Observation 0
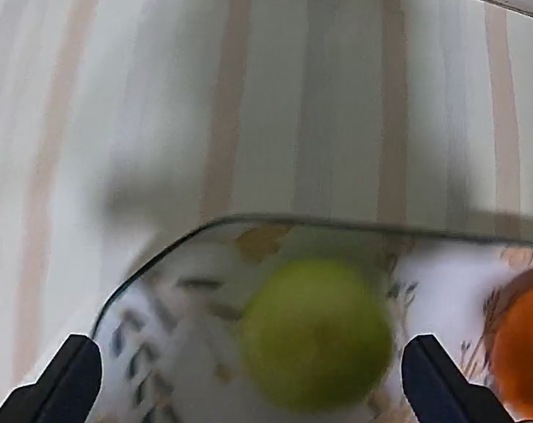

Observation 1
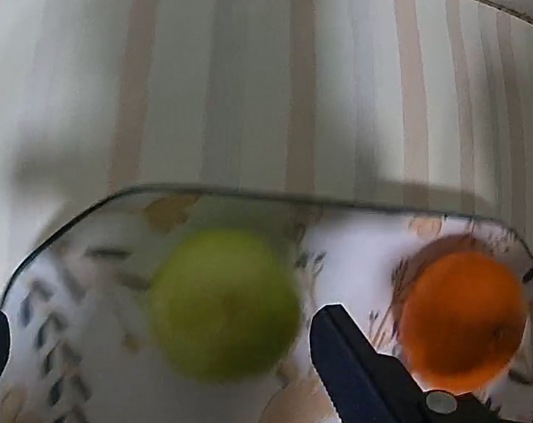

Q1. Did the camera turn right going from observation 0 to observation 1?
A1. yes

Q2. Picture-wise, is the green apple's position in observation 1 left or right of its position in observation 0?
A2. left

